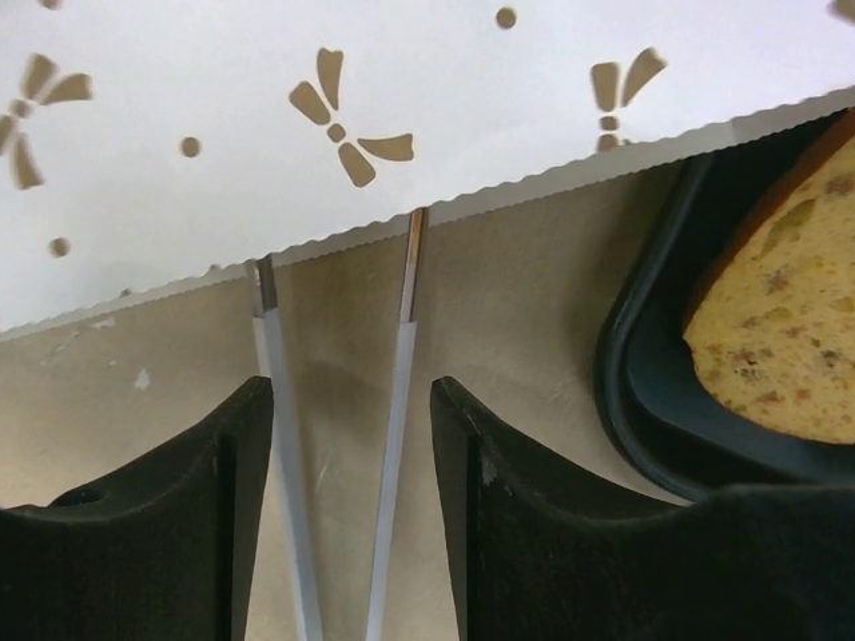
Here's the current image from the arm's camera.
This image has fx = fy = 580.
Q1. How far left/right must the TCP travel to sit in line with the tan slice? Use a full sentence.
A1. The lateral offset of the tan slice from the gripper fingertips is 0.114 m right.

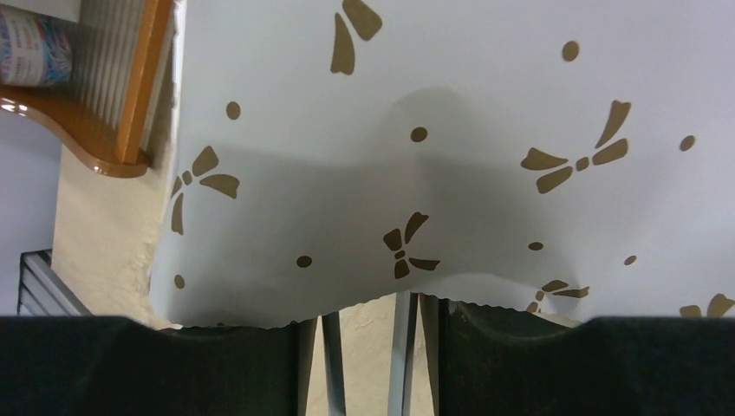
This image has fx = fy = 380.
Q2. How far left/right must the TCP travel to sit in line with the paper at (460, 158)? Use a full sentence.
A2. The lateral offset of the paper at (460, 158) from the gripper fingertips is 0.018 m right.

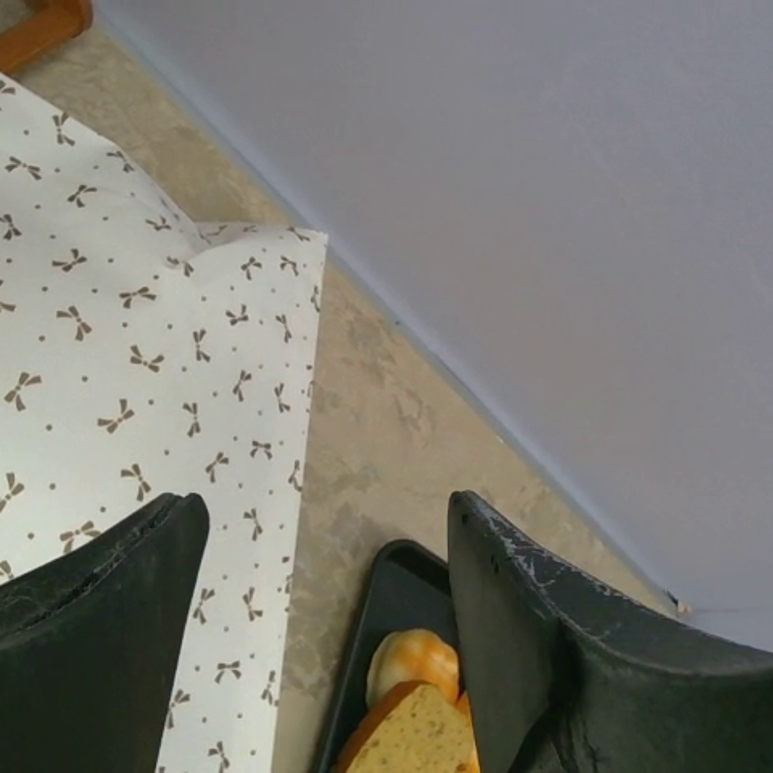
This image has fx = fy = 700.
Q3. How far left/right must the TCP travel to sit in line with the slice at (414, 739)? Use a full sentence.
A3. The lateral offset of the slice at (414, 739) from the gripper fingertips is 0.048 m right.

